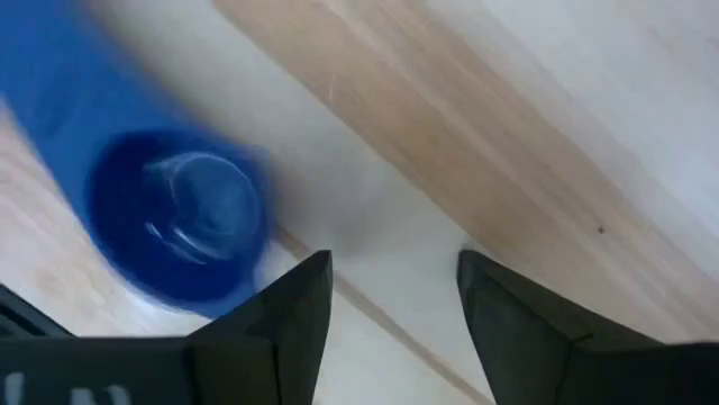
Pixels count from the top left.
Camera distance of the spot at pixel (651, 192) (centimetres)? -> 9.0 cm
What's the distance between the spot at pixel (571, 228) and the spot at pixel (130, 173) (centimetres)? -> 12.0 cm
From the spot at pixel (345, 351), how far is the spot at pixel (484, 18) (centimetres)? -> 10.8 cm
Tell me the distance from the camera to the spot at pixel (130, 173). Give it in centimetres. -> 9.9 cm
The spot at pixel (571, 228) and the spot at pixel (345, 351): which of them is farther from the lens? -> The spot at pixel (345, 351)
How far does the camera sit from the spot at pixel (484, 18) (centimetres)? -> 7.9 cm
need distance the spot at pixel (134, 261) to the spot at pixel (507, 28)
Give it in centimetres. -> 11.2 cm
